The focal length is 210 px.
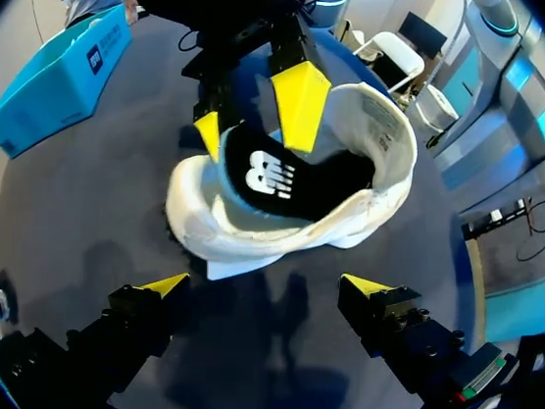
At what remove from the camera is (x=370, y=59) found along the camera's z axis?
4.570 feet

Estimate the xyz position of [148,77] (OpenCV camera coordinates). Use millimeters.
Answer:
(-235, -240, 288)

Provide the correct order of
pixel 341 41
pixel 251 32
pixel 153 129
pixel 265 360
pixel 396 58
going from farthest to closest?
1. pixel 341 41
2. pixel 396 58
3. pixel 153 129
4. pixel 265 360
5. pixel 251 32

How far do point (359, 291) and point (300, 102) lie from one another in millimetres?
88

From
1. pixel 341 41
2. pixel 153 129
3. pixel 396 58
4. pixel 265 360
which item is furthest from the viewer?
pixel 341 41

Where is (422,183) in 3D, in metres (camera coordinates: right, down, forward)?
(0.269, -0.035, 0.298)

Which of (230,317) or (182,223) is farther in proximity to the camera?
(230,317)

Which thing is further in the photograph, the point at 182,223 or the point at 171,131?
the point at 171,131

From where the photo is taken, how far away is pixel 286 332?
184 mm

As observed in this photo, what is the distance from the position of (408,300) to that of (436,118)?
197.2cm

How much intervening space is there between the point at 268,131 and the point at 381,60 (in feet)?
7.486

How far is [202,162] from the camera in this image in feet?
0.397

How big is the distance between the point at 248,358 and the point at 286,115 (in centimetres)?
21.4

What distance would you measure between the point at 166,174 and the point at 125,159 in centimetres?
7.1

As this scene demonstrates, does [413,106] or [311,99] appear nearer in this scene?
[311,99]

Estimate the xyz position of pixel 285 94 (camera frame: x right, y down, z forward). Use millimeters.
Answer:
(6, -49, 83)

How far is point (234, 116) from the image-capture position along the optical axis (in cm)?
12.0

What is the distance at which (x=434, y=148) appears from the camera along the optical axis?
0.624 metres

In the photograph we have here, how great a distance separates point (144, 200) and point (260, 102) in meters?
0.220

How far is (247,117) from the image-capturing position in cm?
27.9

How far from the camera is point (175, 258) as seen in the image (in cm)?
19.3

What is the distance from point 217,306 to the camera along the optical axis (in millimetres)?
183

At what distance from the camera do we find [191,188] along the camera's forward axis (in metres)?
0.105
